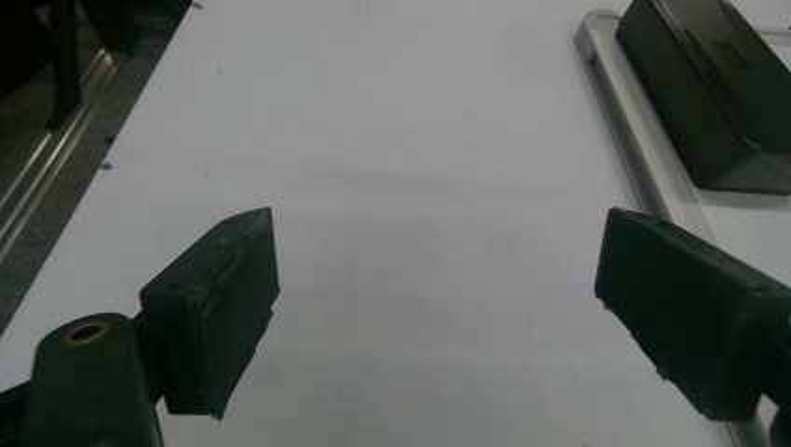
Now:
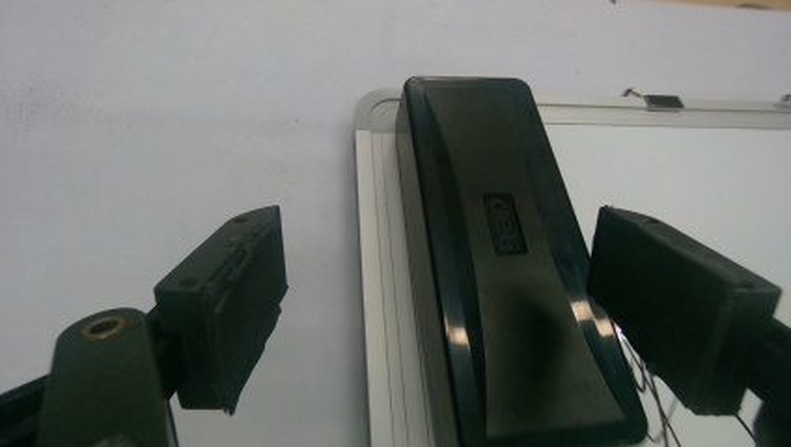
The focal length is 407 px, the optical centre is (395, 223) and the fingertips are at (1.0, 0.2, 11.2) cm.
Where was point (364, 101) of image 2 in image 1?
[589, 14]
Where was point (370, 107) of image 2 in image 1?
[594, 17]
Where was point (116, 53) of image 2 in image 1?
out of view
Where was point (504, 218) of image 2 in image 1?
[729, 54]
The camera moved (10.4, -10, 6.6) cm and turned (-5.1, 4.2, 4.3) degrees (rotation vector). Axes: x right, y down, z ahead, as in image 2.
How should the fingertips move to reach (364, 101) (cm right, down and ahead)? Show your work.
Match in image 1: (589, 14)
Lens distortion: small
With the camera's turn undone = (589, 14) rotated by (5.1, -4.2, -4.3) degrees = (545, -40)
Shift in x = 545 − 364 = 181 px
Pixels from centre = 545 − 395 = 150 px
Depth = (focal length × move right − pixels from centre × move ahead) ÷ shift = (407 × 10.4 − 150 × 6.6) ÷ 181 = (4232.8 − 990) ÷ 181 = 3242.8 ÷ 181 = 17.9 cm
Right of the camera = (x − centre x) × depth ÷ focal length = (364 − 395) × 17.9 ÷ 407 = -1.4 cm
Down from the camera = (y − centre y) × depth ÷ focal length = (101 − 223) × 17.9 ÷ 407 = -5.4 cm
From the fingertips = (right, down, depth) − fingertips = (-1.4, -5.4, 17.9) − (1.0, 0.2, 11.2) = (-2.4, -5.6, 6.7) cm
Would the fingertips close on that exact spot? no
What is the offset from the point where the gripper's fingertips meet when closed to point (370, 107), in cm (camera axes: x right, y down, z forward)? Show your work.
Match in image 1: (594, 17)
Lens distortion: small
With the camera's turn undone = (594, 17) rotated by (5.1, -4.2, -4.3) degrees = (550, -37)
Shift in x = 550 − 370 = 180 px
Pixels from centre = 550 − 395 = 155 px
Depth = (focal length × move right − pixels from centre × move ahead) ÷ shift = (407 × 10.4 − 155 × 6.6) ÷ 180 = (4232.8 − 1023) ÷ 180 = 3209.8 ÷ 180 = 17.8 cm
Right of the camera = (x − centre x) × depth ÷ focal length = (370 − 395) × 17.8 ÷ 407 = -1.1 cm
Down from the camera = (y − centre y) × depth ÷ focal length = (107 − 223) × 17.8 ÷ 407 = -5.1 cm
From the fingertips = (right, down, depth) − fingertips = (-1.1, -5.1, 17.8) − (1.0, 0.2, 11.2) = (-2.1, -5.3, 6.6) cm
Would the fingertips close on that exact spot? no
